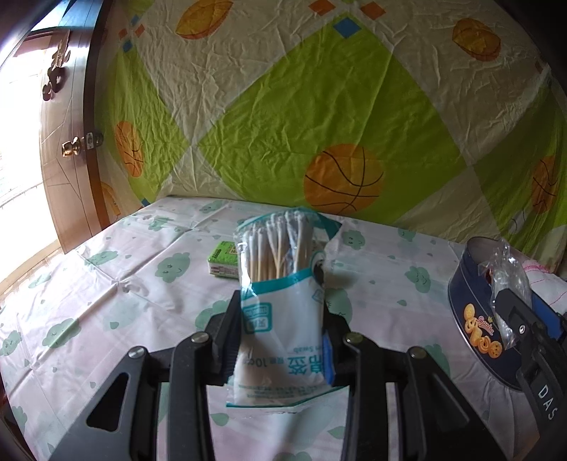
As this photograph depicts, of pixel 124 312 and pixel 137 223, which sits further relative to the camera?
pixel 137 223

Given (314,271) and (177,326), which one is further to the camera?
(177,326)

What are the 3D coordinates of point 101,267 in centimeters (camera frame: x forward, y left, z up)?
(25.3, 27.4, -3.8)

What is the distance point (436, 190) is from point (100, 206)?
93.5 centimetres

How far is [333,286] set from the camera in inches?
9.93

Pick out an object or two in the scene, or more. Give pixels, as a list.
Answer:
- tin (475, 319)
- wooden door (67, 142)

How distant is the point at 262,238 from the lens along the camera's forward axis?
12.0 cm

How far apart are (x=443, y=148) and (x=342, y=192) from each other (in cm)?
21.9

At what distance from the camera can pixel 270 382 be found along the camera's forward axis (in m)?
0.08

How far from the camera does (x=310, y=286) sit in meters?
0.10

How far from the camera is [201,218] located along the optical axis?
1.336 ft

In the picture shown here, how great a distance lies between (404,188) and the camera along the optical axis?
0.34 m

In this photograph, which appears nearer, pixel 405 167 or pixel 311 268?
pixel 311 268

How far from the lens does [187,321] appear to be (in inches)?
7.71

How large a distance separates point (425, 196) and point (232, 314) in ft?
1.36

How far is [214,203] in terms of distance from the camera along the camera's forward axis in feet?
1.58

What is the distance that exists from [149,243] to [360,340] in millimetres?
356

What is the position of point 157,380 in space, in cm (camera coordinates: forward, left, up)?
(6.3, 4.7, -5.4)
